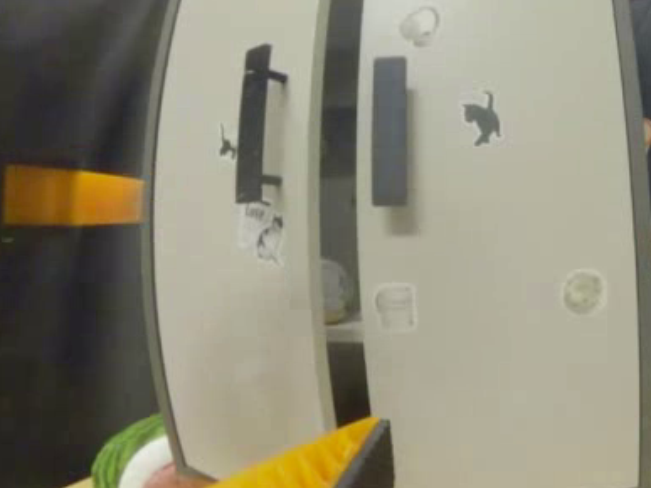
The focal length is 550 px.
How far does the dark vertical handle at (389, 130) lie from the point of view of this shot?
44.4 centimetres
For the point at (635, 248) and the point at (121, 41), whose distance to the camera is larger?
the point at (121, 41)
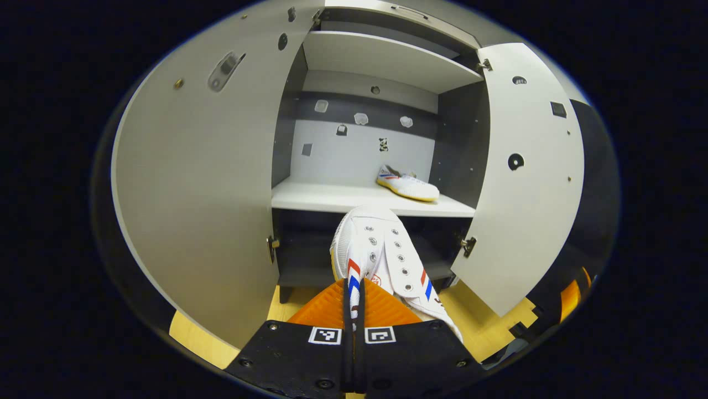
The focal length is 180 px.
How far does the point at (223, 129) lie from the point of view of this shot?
10.8 centimetres
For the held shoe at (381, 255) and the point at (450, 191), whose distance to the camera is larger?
the point at (450, 191)
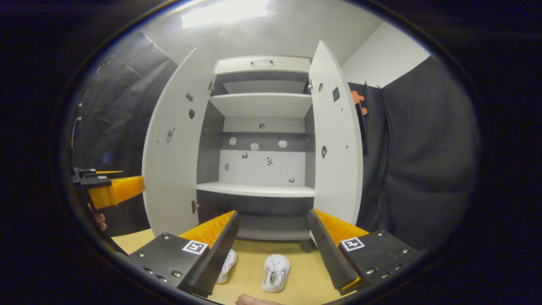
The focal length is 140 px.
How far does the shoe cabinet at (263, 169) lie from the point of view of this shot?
76.6 centimetres
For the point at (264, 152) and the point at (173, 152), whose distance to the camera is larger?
the point at (264, 152)
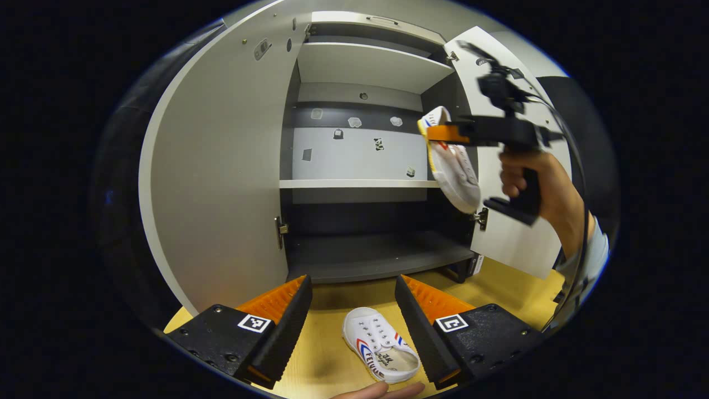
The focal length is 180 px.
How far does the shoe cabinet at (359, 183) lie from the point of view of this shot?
30.5 centimetres
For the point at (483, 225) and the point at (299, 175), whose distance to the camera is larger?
the point at (299, 175)
